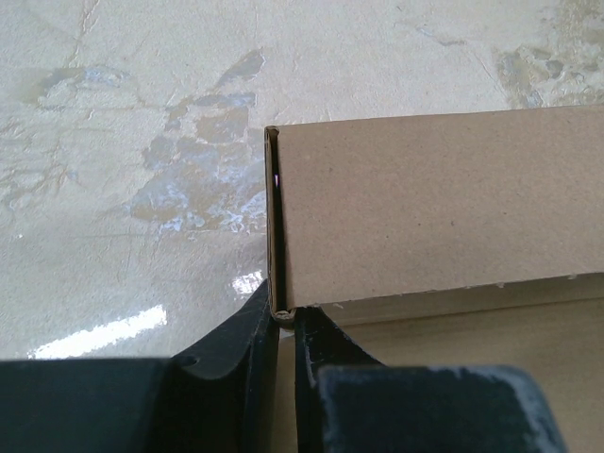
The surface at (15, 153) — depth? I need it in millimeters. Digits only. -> 178
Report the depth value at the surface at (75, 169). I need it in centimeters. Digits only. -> 18.0
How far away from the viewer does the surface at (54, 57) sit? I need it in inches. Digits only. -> 7.7
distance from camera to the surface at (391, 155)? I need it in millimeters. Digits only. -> 97
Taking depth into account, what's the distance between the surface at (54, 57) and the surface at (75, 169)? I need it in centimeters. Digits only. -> 6.8
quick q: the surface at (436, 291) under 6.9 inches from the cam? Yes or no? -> yes
